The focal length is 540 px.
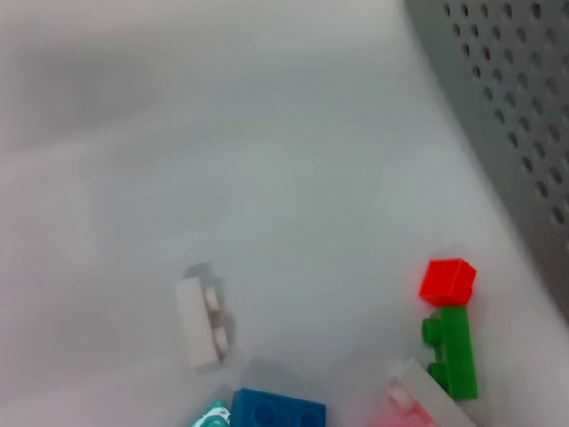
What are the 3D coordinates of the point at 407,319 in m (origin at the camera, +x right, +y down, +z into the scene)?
(0.045, 0.039, 0.206)

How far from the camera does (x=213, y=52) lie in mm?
254

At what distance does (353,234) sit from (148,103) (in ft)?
0.358

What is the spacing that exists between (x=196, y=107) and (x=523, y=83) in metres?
0.135

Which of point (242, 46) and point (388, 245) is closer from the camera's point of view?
point (388, 245)

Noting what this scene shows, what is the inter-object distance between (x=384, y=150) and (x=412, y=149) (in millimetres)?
12

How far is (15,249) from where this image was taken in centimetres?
21.6

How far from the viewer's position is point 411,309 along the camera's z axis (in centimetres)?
20.7

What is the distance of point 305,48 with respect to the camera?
256mm

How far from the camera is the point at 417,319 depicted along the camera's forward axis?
206 millimetres

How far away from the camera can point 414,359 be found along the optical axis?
0.655 ft

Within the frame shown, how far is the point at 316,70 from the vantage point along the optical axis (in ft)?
0.822

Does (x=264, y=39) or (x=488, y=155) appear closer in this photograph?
(x=488, y=155)

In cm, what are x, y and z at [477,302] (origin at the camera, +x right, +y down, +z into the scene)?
(7.2, 3.3, 20.9)

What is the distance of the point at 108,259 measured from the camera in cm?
21.4

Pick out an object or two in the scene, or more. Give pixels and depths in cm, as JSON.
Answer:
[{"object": "bin wall", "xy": [516, 134], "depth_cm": 18.9}]

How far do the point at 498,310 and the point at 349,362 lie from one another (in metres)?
0.061
